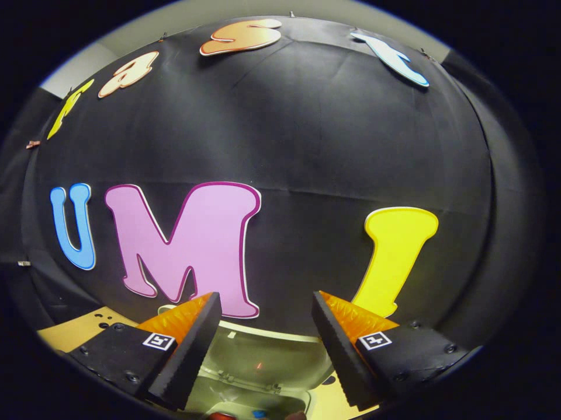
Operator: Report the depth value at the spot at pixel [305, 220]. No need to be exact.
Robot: About 11 in.
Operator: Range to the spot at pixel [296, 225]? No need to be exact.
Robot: About 11 in.
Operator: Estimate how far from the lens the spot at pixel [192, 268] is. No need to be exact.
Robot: About 11 in.
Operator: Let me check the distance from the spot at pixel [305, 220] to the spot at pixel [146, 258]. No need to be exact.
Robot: About 12 in.
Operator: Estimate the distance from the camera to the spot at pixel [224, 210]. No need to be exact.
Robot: About 11 in.
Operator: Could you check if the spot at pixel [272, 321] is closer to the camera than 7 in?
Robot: No.
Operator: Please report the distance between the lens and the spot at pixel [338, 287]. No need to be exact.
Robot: About 11 in.
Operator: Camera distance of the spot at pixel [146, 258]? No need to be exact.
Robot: About 12 in.
